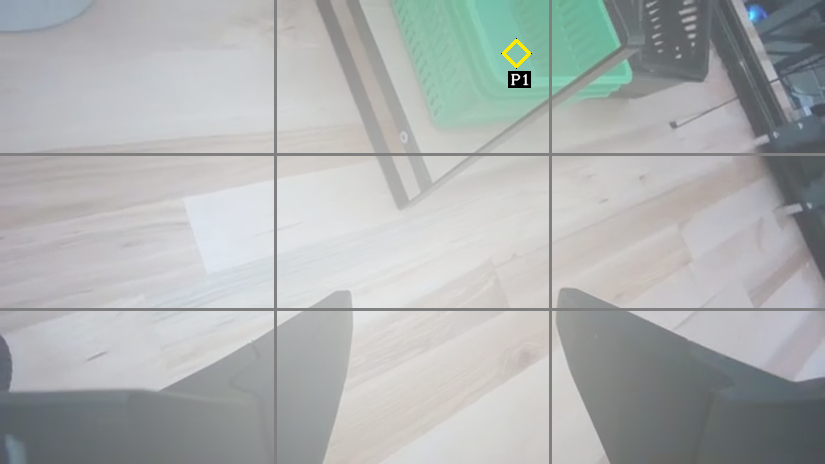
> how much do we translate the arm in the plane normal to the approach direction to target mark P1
6.0 centimeters to the right, 7.7 centimeters up.
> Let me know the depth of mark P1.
Approximately 29.5 centimeters.
